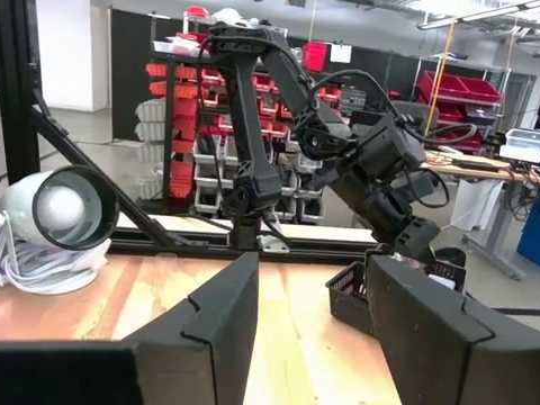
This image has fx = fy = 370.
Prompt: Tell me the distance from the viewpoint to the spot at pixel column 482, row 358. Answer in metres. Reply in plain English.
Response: The depth of the spot at pixel column 482, row 358 is 0.05m.

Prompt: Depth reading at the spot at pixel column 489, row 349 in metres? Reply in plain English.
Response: From where the picture was taken, the spot at pixel column 489, row 349 is about 0.05m away.

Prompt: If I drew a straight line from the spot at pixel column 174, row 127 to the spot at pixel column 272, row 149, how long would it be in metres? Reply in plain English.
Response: The estimated distance from the spot at pixel column 272, row 149 to the spot at pixel column 174, row 127 is 0.73m.

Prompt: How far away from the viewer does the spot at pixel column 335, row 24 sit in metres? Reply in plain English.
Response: The camera is separated from the spot at pixel column 335, row 24 by 4.67m.

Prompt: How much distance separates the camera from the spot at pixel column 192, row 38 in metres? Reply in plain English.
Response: The distance between the lens and the spot at pixel column 192, row 38 is 2.50m.

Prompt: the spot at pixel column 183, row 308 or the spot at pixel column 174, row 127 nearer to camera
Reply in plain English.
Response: Checking the spot at pixel column 183, row 308 against the spot at pixel column 174, row 127, the one with less depth is the spot at pixel column 183, row 308.

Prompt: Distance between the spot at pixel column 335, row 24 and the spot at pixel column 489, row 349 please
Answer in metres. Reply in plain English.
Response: Between the spot at pixel column 335, row 24 and the spot at pixel column 489, row 349, the distance is 5.23m.

